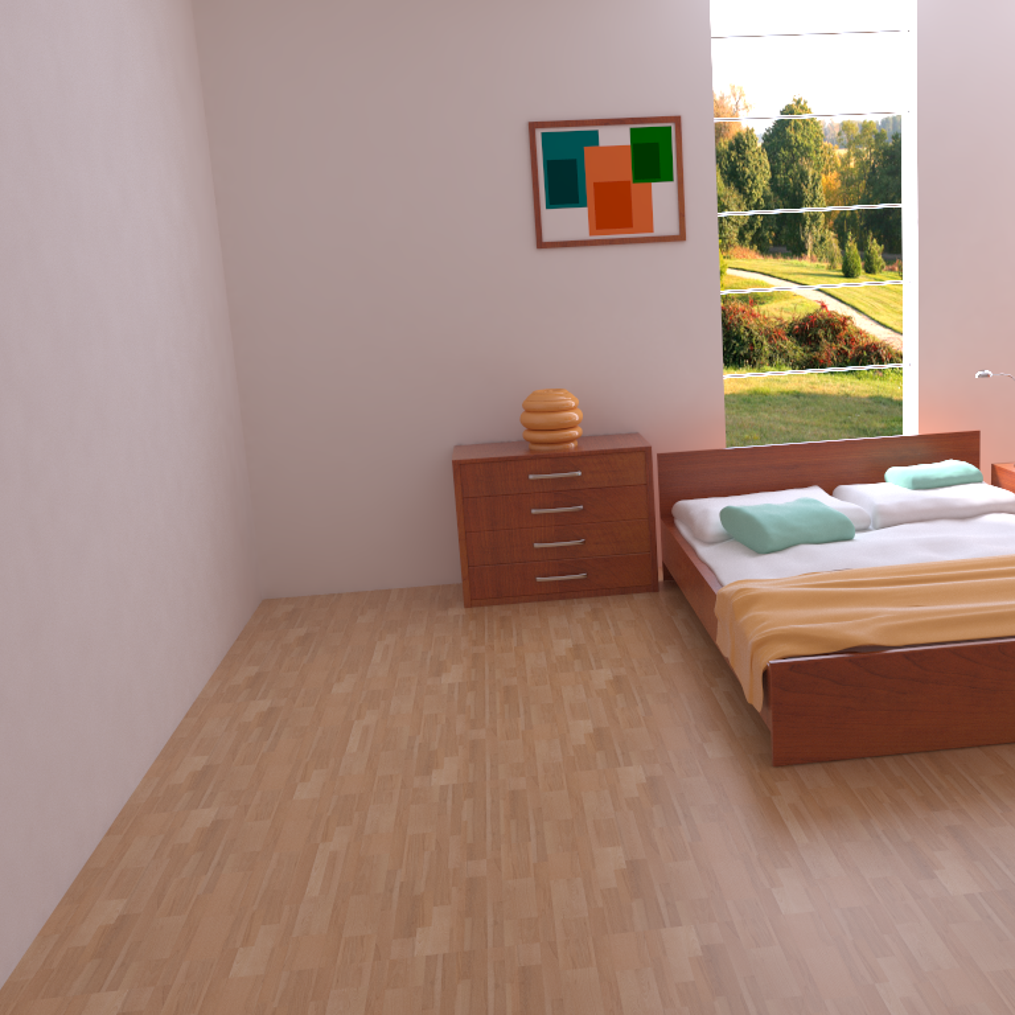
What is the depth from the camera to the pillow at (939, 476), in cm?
488.7
